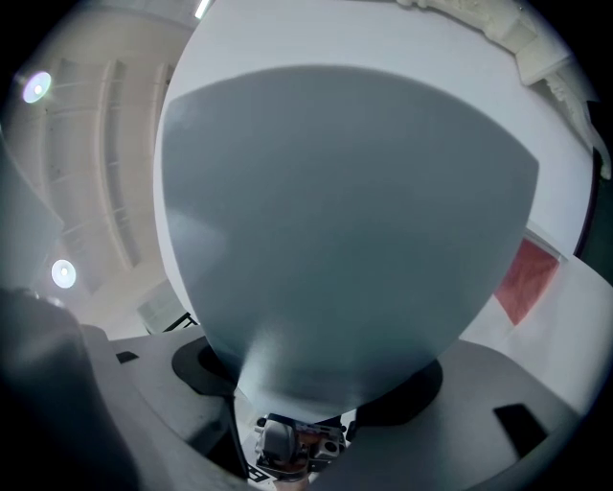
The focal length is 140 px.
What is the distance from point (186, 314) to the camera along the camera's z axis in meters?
2.266
